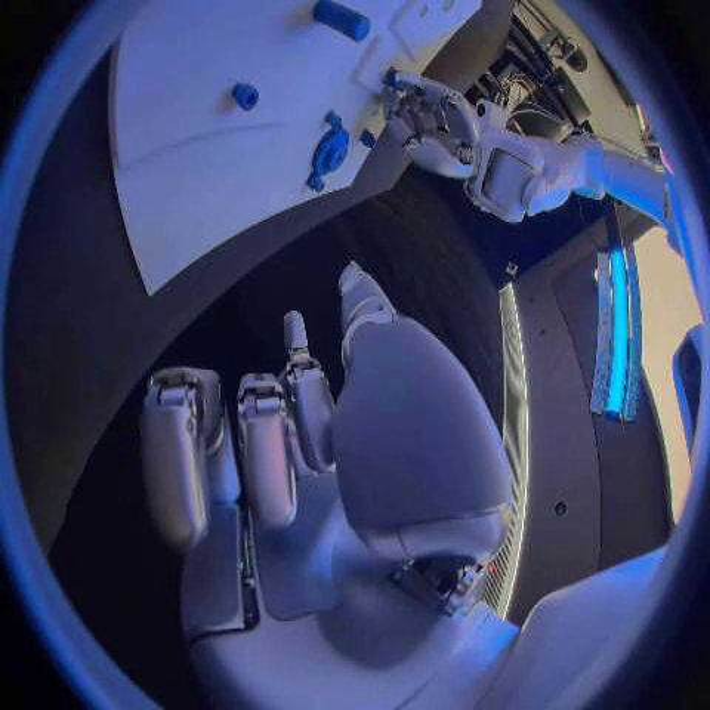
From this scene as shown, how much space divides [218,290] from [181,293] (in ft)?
0.24

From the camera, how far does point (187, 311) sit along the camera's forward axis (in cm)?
21.3

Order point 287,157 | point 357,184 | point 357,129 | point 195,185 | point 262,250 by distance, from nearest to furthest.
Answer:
point 195,185
point 287,157
point 357,129
point 262,250
point 357,184

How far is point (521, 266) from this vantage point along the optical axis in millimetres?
1990

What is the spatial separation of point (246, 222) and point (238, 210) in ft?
0.09

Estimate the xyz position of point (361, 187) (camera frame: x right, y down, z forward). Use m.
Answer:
(0.032, -0.347, 0.452)

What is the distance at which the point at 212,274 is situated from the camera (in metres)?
0.22

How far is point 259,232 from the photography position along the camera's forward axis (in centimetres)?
25.6

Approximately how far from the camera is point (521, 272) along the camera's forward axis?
202.9 centimetres

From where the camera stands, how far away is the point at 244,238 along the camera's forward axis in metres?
0.24

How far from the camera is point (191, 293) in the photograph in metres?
0.20

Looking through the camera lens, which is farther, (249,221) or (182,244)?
(249,221)

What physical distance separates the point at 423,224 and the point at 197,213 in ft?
5.73

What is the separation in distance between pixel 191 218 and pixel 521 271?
3217 millimetres

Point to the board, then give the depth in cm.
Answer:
(193,178), 10.1 cm

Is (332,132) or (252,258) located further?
(252,258)

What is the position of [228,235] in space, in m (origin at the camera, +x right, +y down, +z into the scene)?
(-0.138, -0.108, 0.189)

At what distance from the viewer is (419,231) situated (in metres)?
1.42
